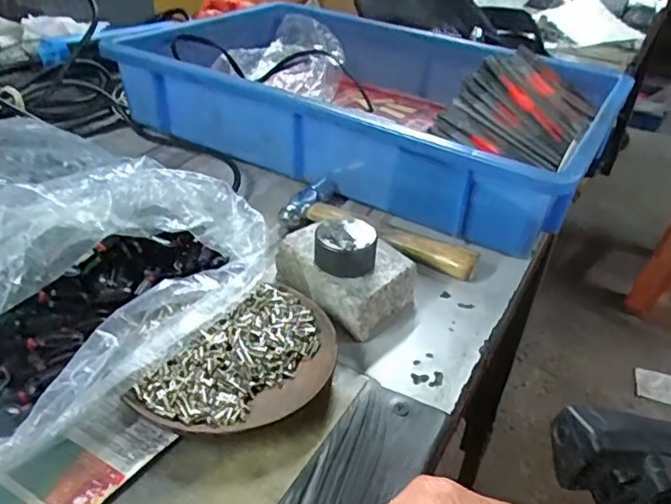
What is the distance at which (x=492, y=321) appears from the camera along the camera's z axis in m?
0.373

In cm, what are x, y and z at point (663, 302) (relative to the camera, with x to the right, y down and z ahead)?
(85.5, 13.0, 148.4)

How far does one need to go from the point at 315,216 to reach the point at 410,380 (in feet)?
0.554

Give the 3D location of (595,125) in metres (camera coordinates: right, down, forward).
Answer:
(0.201, -0.097, 0.448)

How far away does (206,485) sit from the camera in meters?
0.261

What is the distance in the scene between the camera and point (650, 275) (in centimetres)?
146.8

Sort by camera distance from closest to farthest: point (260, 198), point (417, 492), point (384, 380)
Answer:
1. point (417, 492)
2. point (384, 380)
3. point (260, 198)

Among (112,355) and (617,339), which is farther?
(617,339)

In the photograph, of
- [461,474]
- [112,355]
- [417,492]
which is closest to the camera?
[417,492]

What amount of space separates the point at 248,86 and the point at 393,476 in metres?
0.330

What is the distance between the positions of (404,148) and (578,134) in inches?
6.64

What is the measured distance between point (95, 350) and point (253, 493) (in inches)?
4.07

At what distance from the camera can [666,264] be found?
1.443m

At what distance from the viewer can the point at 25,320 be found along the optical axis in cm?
32.4

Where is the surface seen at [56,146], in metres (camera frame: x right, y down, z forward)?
(-0.196, -0.074, 0.419)

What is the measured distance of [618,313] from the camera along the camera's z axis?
1.496m

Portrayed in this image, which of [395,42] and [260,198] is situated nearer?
[260,198]

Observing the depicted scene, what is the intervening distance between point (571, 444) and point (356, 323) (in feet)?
0.442

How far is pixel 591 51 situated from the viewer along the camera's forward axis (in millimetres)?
996

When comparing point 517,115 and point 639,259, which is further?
point 639,259

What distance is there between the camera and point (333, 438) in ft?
0.903

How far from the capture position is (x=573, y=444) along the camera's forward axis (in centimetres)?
24.8

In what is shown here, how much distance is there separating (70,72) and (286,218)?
0.306 m
